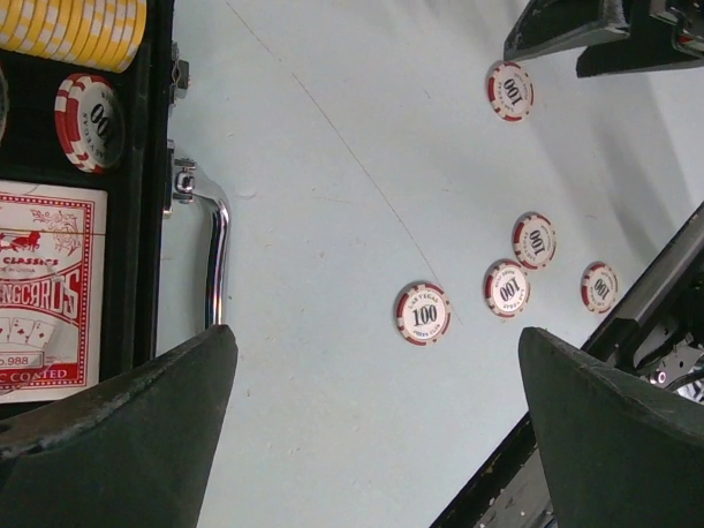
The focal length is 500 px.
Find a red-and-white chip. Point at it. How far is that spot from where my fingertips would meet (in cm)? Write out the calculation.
Where the fingertips would meet: pixel (372, 337), depth ≈ 14.9 cm
Red-and-white chip: pixel (422, 310), depth ≈ 32.0 cm
Ahead = object depth - fingertip depth = 32.0 - 14.9 = 17.1 cm
Right of the fingertips ≈ 2.9 cm
Down from the fingertips ≈ 0.3 cm
Distance = √(ahead² + right² + down²) = √(17.1² + 2.9² + 0.3²) = 17.3 cm
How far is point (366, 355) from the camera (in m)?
0.305
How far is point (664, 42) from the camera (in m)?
0.280
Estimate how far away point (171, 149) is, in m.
0.215
